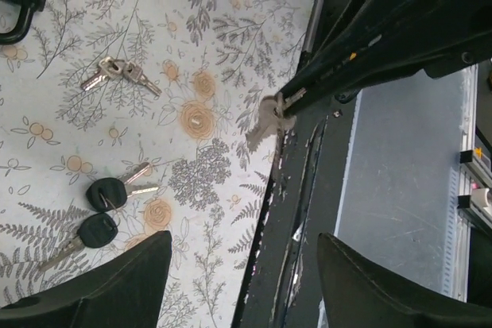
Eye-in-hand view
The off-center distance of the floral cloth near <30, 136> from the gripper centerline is 16.5 centimeters left.
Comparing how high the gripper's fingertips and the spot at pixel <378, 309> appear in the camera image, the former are higher.
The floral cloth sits 25.9 centimeters from the camera.
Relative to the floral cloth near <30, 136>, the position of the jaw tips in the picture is lower.
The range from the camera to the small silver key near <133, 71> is 31.0 centimeters.
